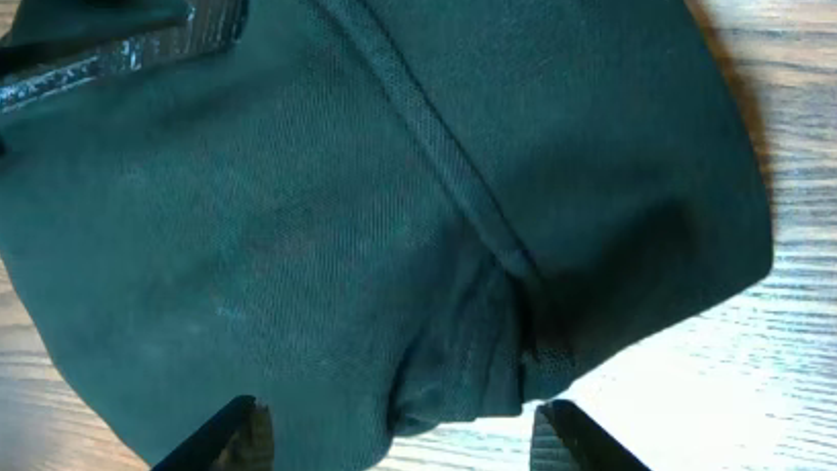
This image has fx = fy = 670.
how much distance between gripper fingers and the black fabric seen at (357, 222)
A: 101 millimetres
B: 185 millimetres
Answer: A
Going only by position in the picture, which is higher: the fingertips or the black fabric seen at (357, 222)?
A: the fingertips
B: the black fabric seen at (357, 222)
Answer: B
